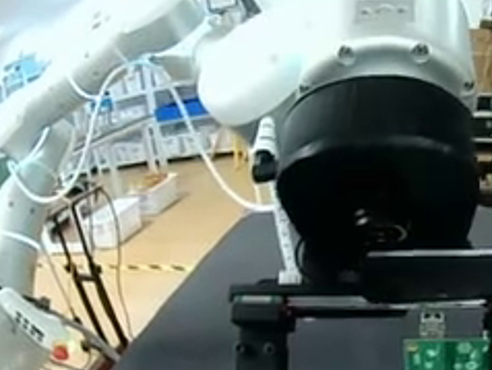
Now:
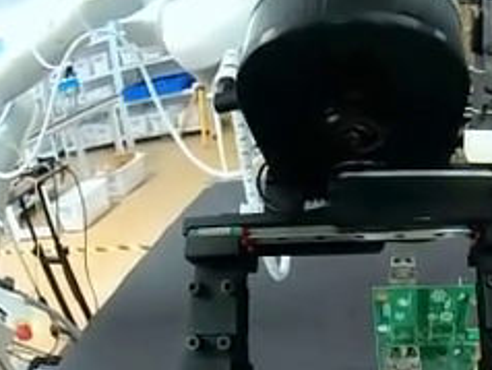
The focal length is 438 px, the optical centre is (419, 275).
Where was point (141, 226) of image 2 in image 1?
[174, 247]
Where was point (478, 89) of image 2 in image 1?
out of view
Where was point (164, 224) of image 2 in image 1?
[198, 251]
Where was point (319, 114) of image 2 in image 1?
[349, 214]
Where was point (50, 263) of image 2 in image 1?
[83, 280]
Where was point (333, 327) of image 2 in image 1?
[365, 364]
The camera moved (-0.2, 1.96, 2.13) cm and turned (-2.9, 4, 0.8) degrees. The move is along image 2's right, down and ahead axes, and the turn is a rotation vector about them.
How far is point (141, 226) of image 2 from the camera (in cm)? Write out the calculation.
In image 1: (174, 247)
Lens distortion: too large to triangulate
Estimated depth ≈ 236.3 cm
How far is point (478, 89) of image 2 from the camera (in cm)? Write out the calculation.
In image 1: out of view, so can't triangulate
Estimated depth ≈ 240.0 cm
